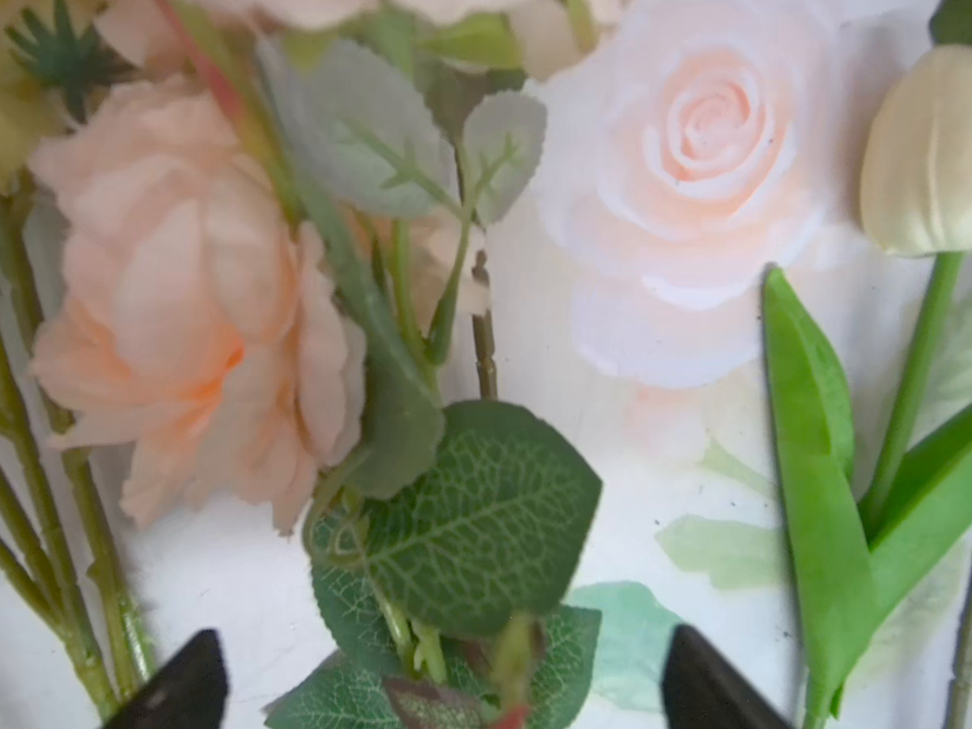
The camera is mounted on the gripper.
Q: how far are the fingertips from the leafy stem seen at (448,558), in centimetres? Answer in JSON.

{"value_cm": 3.1}

